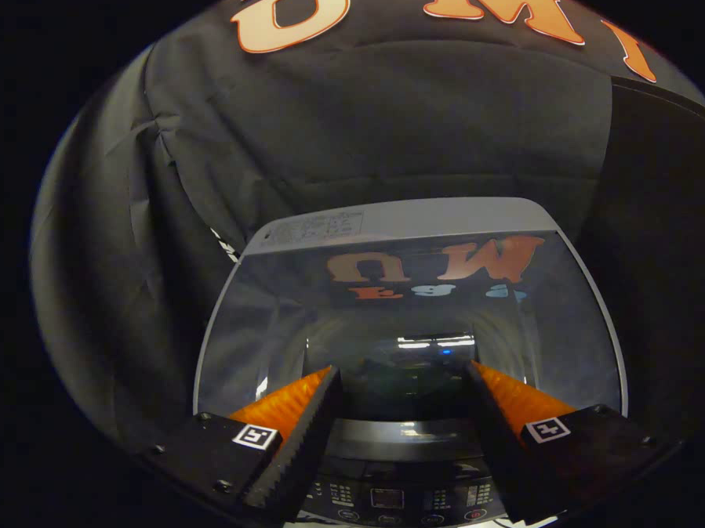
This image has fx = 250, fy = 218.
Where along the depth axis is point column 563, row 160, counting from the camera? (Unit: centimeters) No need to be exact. Roughly 36 cm.
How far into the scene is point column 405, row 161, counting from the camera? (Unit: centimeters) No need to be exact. Looks like 48 cm.
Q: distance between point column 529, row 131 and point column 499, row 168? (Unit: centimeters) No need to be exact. About 12 cm, straight-line.
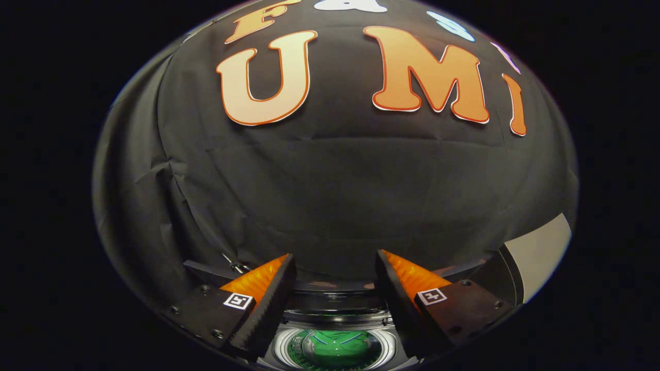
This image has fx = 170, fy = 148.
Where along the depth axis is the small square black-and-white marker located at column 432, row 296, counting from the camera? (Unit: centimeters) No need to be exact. Roughly 6 cm.
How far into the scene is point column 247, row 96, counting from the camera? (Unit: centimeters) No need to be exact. Looks like 32 cm.
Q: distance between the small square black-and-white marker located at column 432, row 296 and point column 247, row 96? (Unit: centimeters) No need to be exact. About 51 cm, straight-line.
